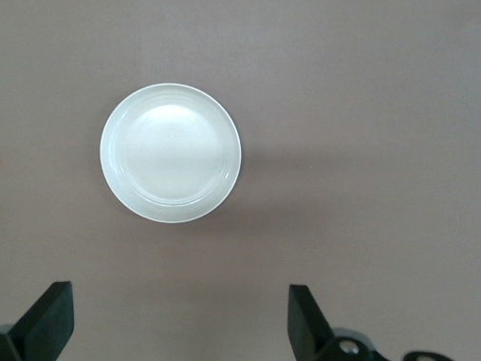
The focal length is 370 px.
**Sideways and up-down adjustment to point the claw at the plate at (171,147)? Tell me briefly.**
1.5 inches left and 1.3 inches up should do it.

**i need the depth for the plate
Tell me briefly.**
20.9 inches, roughly.

